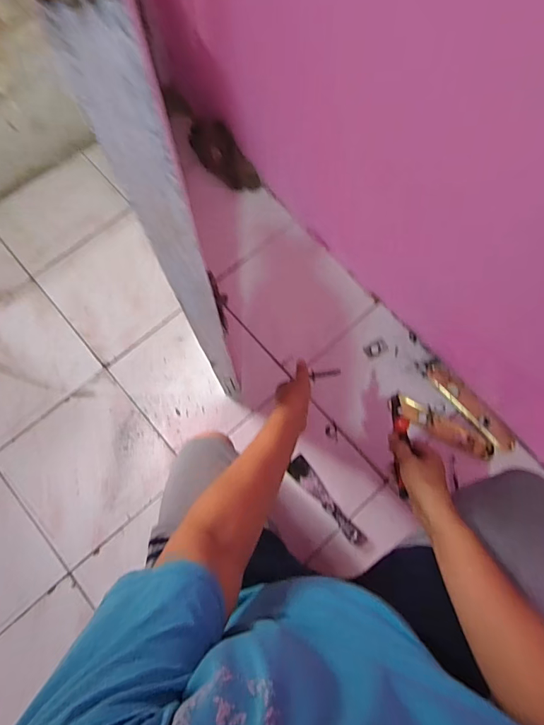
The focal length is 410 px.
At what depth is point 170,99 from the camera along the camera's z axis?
1.096 meters

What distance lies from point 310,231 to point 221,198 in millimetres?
253

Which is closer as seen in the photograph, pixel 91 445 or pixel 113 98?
pixel 113 98

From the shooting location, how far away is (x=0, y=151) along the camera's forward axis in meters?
0.972

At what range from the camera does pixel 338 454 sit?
2.912 feet

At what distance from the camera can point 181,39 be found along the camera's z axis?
910mm

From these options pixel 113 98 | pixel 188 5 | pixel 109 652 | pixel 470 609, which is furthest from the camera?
pixel 188 5

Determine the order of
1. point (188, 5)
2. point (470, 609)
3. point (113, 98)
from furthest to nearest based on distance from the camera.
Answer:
point (188, 5) → point (470, 609) → point (113, 98)

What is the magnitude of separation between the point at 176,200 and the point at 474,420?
844mm

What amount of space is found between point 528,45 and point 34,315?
1.031 meters

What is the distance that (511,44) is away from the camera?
520mm

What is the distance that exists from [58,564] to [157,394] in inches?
15.34

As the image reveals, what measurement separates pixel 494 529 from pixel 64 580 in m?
0.799

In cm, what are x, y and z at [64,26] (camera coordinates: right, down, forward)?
(-8.3, -13.4, 16.3)

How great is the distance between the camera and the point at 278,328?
38.05 inches

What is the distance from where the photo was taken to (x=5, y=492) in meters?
0.871

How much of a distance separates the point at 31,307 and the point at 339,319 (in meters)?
0.730

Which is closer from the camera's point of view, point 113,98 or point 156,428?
point 113,98

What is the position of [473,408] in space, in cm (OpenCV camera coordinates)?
(44.9, 10.3, 90.8)

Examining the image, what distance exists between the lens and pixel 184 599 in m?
0.332

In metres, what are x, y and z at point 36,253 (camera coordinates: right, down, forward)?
(-0.584, -0.271, 1.012)

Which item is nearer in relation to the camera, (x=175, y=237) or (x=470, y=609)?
(x=175, y=237)

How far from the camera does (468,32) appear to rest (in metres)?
0.551
